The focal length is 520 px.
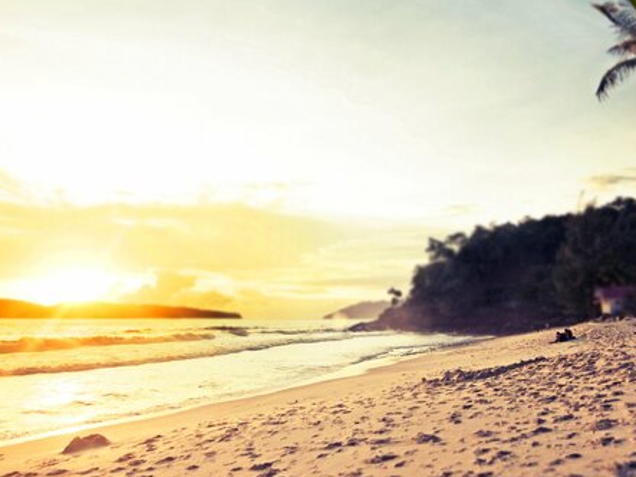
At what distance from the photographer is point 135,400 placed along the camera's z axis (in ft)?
52.2

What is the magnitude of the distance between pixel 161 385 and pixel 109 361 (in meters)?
12.6

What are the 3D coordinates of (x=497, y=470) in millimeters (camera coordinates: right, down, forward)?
(1703, 2197, 4883)

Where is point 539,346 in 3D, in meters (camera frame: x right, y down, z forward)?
(9.04, 4.43, 20.94)

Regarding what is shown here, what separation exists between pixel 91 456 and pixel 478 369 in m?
8.97

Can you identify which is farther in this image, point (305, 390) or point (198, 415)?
point (305, 390)

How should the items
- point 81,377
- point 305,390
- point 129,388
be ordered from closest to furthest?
point 305,390 → point 129,388 → point 81,377

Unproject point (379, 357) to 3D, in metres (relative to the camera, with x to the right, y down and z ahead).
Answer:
(3.69, 7.02, 30.84)

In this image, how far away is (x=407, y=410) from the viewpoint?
8.65 metres

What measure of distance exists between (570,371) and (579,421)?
472cm

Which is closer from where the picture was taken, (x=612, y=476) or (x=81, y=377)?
(x=612, y=476)

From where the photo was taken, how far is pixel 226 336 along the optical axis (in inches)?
2752

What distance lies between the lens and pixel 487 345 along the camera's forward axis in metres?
30.9

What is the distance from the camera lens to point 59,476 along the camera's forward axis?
753 centimetres

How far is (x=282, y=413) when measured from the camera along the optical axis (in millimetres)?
10626

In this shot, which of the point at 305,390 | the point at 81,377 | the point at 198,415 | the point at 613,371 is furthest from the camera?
the point at 81,377

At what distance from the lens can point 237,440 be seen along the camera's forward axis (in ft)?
27.3

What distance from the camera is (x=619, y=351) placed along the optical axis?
1278 centimetres

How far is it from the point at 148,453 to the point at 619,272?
66.2 meters

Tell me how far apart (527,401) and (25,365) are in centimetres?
2692

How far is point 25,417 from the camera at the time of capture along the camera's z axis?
44.2ft

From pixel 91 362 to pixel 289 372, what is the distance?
41.7ft
